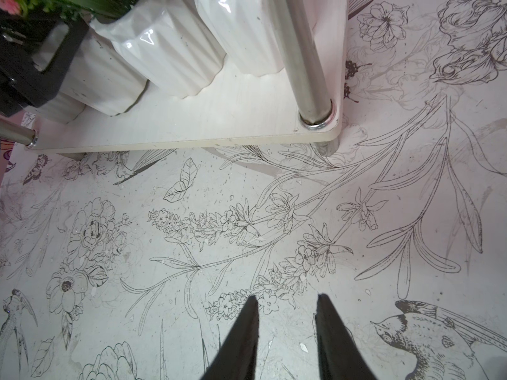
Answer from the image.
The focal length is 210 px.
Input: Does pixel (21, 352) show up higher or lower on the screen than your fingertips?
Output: Pixel (21, 352) is lower in the photo.
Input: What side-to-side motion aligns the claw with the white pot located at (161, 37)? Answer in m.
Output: Probably 0.105 metres to the left.
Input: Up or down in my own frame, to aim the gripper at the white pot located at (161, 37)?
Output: The gripper should go up.
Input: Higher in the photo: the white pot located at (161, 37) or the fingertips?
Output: The white pot located at (161, 37) is higher in the photo.
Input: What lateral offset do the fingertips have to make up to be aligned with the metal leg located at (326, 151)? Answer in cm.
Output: Maybe 4.2 centimetres to the right.
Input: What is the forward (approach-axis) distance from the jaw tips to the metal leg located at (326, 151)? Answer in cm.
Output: 15.7 centimetres ahead.
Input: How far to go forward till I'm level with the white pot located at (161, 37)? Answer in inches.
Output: Looks like 5.8 inches.
